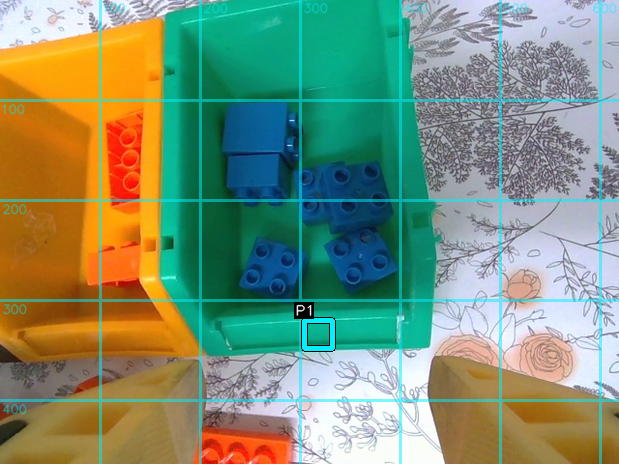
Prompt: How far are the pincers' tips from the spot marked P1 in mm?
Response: 100

